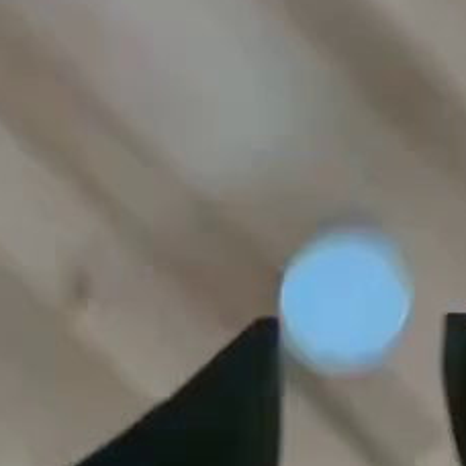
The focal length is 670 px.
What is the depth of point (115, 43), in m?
0.201
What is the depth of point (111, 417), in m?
0.216
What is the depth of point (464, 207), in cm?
19.6
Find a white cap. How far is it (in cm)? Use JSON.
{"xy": [346, 285], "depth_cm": 14.3}
